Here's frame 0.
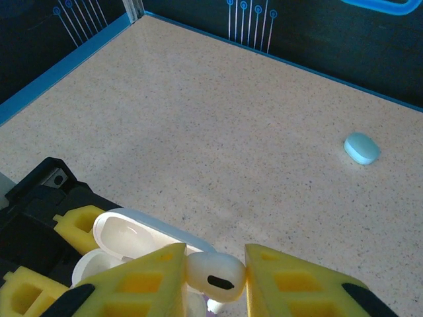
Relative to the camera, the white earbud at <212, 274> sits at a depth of 8.5cm.
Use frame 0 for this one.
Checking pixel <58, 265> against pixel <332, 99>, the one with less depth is pixel <58, 265>.
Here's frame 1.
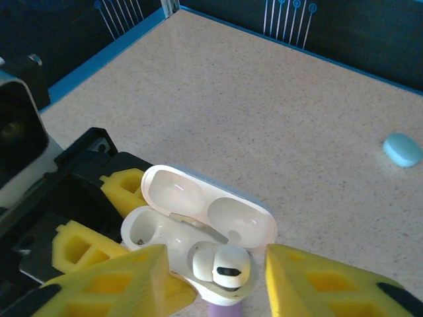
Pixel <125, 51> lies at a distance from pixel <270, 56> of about 37.1cm.
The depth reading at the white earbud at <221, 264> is 9.7cm.
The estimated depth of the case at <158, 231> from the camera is 11.1cm.
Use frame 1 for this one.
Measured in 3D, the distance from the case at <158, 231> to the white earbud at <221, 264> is 3.1cm.
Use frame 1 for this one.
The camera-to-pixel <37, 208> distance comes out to 11.8cm.
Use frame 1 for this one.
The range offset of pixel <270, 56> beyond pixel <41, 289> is 53.6cm.
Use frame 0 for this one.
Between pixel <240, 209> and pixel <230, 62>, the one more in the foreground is pixel <240, 209>.
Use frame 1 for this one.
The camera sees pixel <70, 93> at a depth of 61.1cm.
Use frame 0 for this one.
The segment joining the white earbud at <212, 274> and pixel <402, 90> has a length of 61.1cm.
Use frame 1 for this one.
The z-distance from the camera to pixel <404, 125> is 46.4cm.
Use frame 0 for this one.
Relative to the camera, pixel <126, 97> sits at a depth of 57.1cm.
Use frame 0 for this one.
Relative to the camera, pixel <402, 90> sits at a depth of 52.1cm.
